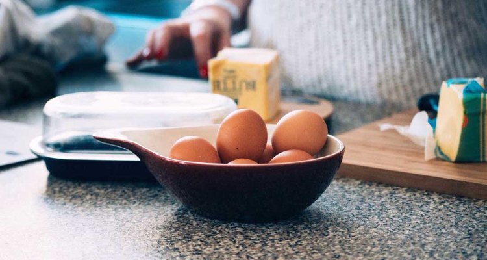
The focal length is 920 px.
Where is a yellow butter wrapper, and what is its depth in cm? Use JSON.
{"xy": [247, 78], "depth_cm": 104.2}
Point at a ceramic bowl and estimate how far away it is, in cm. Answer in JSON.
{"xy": [232, 179], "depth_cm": 71.9}
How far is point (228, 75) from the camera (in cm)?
104.9
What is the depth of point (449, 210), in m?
0.80
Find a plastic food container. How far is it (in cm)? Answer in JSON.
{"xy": [114, 113], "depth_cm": 88.7}
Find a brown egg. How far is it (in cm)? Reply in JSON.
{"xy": [300, 132], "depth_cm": 77.2}
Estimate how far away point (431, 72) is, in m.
1.20
